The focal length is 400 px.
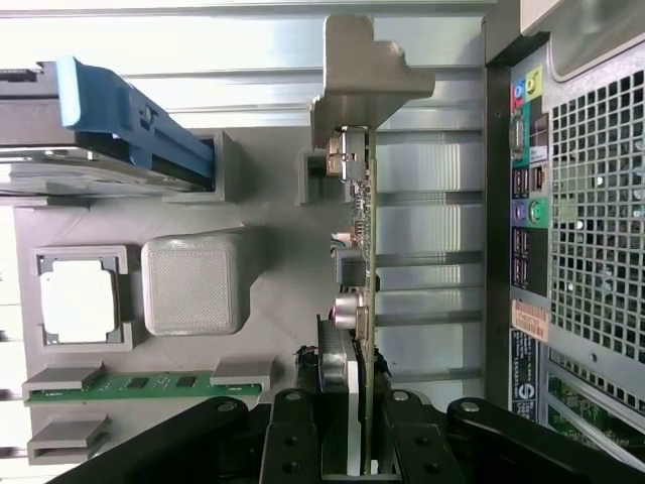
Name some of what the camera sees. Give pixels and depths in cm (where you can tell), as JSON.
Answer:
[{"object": "thin dark grey-bracketed gpu card", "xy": [364, 243]}, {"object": "processor", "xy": [79, 297], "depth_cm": 23.5}]

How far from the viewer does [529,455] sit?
84 mm

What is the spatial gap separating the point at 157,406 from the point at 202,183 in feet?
0.51

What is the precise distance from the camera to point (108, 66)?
248mm

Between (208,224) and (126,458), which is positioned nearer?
(126,458)

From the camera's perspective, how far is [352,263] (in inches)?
5.04

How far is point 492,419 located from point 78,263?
0.24m

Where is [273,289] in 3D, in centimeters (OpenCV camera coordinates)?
(-3.1, 2.8, 25.5)

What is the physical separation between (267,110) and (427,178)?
11.2cm

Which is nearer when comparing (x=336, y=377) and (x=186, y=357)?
(x=336, y=377)

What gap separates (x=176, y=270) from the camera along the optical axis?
11.2 centimetres

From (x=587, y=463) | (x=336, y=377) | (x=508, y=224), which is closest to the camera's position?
(x=587, y=463)

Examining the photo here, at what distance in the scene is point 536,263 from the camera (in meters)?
0.22

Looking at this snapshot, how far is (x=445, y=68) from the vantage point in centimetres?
25.1

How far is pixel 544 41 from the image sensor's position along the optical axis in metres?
0.20

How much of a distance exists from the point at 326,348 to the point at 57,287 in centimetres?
19.1

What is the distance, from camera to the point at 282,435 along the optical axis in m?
0.09

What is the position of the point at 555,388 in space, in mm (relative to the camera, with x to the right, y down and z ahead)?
(144, 87, 241)
